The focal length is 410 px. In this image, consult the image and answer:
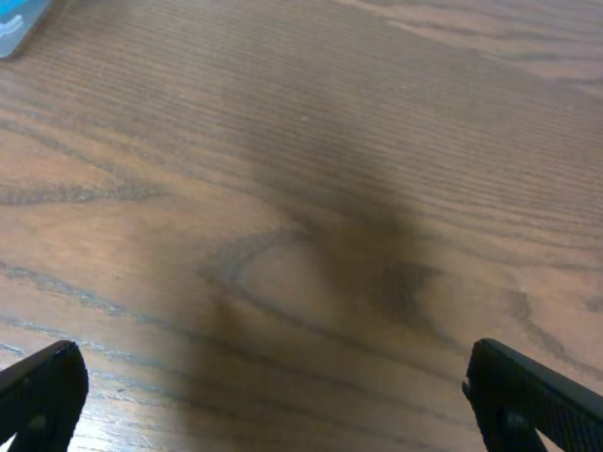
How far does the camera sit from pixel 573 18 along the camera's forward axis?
1.193 ft

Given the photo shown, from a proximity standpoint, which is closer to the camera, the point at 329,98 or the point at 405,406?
the point at 405,406

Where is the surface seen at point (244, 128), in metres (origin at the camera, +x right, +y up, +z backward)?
(-0.034, 0.057, -0.236)

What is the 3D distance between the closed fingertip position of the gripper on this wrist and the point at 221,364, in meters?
0.102

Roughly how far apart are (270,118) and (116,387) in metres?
0.165

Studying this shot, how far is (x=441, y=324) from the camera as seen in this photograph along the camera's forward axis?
226 millimetres

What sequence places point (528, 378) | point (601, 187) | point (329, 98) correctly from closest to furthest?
1. point (528, 378)
2. point (329, 98)
3. point (601, 187)

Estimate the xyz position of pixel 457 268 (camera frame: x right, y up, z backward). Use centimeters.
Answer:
(8.9, -2.4, -24.2)

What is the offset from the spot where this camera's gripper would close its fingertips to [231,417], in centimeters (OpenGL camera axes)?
(-2.4, -5.1, -8.6)

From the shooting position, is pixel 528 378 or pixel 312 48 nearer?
pixel 528 378

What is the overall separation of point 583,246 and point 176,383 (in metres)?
0.260

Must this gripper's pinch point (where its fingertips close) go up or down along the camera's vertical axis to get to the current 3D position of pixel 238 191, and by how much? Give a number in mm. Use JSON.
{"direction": "up", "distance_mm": 53}

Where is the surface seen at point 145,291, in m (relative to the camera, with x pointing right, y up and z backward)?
(-0.075, -0.031, -0.189)

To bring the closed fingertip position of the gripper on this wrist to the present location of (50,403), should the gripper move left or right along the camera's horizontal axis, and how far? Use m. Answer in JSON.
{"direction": "left", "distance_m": 0.043}

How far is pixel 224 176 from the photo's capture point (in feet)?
0.726

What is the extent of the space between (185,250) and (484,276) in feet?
0.559

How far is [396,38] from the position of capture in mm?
297

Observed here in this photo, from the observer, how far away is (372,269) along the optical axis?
0.226m

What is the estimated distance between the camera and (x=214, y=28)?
0.256 m

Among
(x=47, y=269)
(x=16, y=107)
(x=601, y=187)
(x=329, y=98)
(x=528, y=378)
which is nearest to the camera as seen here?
(x=528, y=378)

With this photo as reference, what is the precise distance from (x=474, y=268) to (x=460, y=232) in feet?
0.072

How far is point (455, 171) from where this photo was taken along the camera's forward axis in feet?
0.877

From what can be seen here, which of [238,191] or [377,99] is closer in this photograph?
[238,191]

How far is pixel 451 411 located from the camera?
211 mm

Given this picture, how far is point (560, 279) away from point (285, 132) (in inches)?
7.45

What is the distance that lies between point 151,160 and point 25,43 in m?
0.102

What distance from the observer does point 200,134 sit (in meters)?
0.227
